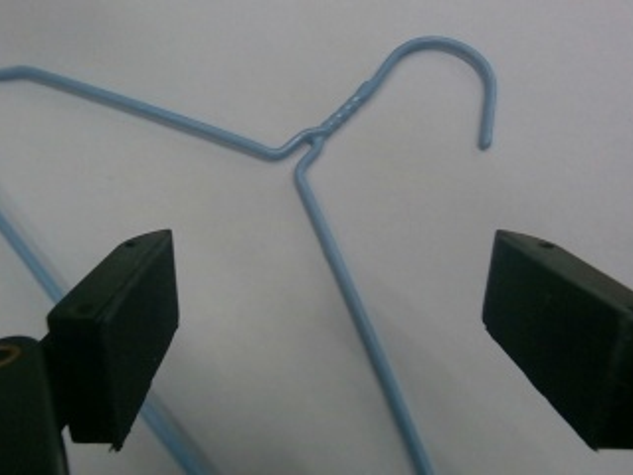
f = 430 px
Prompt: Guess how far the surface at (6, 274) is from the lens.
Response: about 16.0 centimetres

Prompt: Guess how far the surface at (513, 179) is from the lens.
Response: about 17.8 centimetres

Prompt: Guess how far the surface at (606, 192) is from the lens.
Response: about 17.7 centimetres

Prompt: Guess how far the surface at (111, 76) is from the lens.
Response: about 19.2 centimetres

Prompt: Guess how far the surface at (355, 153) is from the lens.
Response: about 18.1 centimetres

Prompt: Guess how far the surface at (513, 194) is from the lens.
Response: about 17.6 centimetres

